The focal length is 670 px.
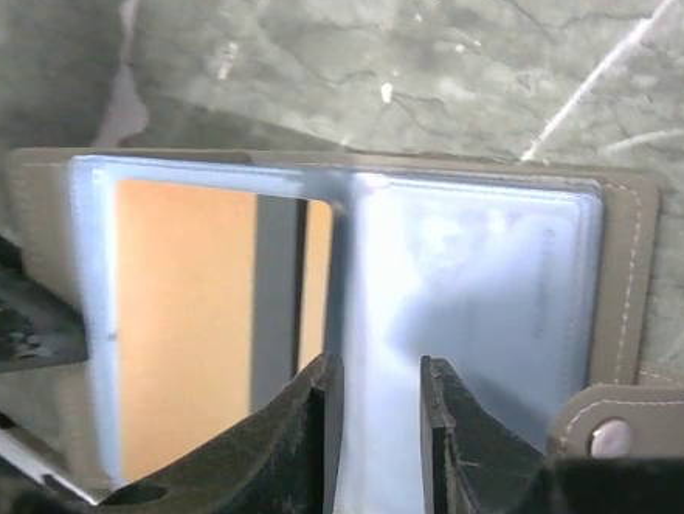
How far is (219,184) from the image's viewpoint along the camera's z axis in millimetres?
166

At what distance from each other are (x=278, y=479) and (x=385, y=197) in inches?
3.43

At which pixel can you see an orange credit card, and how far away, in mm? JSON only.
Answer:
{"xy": [186, 323], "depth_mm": 177}

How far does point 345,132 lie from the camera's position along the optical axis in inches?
6.90

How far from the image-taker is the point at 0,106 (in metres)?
0.24

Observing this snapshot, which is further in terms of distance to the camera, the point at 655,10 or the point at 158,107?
the point at 158,107

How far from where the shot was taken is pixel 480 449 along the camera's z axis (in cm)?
9.0

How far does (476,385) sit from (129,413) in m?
0.10

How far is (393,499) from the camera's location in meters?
0.18

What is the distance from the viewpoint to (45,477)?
26.0 centimetres

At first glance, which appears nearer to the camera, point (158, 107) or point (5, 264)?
point (5, 264)

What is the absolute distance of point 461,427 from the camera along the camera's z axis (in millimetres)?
99

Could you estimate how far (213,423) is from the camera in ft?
0.60

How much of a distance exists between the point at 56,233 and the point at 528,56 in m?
0.13

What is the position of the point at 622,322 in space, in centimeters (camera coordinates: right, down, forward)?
(6.4, 1.5, 14.7)

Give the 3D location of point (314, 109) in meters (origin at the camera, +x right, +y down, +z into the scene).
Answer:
(-0.007, -0.038, 0.179)

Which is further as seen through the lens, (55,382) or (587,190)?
(55,382)

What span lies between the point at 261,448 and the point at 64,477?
0.627ft
